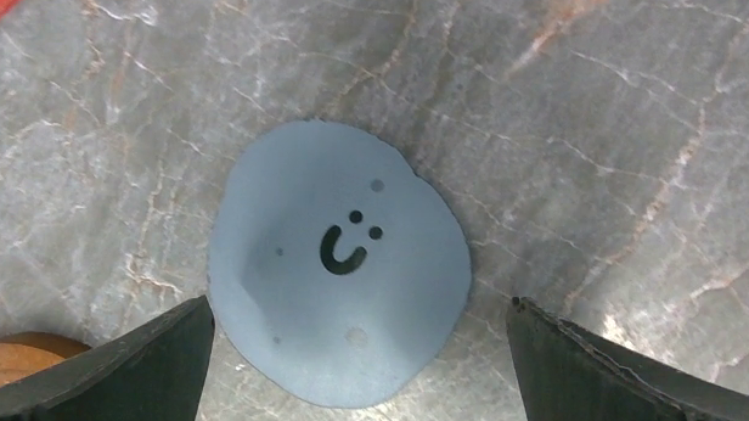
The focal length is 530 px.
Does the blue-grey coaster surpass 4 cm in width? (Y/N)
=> Y.
